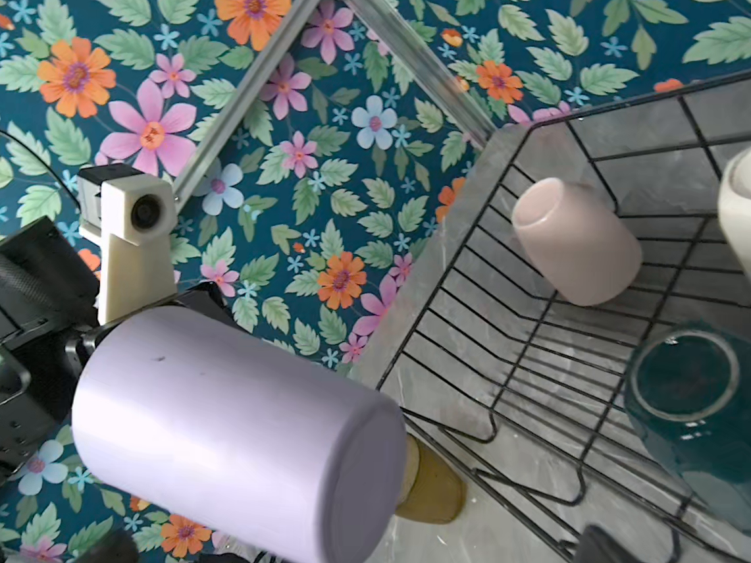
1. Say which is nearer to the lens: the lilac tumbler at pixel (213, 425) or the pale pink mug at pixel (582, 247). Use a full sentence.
Of the lilac tumbler at pixel (213, 425) and the pale pink mug at pixel (582, 247), the lower depth value goes to the lilac tumbler.
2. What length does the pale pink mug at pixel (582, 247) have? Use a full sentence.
Tip to tip, the pale pink mug at pixel (582, 247) measures about 122 mm.
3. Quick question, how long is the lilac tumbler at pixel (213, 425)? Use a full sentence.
Tip to tip, the lilac tumbler at pixel (213, 425) measures about 143 mm.
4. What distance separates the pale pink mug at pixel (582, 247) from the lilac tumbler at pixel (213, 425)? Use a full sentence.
The distance separating the pale pink mug at pixel (582, 247) and the lilac tumbler at pixel (213, 425) is roughly 352 mm.
